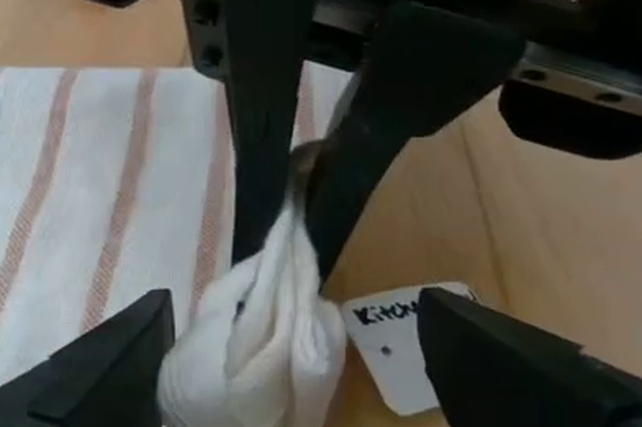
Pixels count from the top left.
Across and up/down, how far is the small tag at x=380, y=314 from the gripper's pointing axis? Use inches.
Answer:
It's 1.2 in to the right and 1.0 in down.
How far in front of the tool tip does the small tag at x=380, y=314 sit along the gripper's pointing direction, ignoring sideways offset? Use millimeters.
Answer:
48 mm ahead.
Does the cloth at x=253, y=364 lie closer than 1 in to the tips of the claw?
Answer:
Yes.
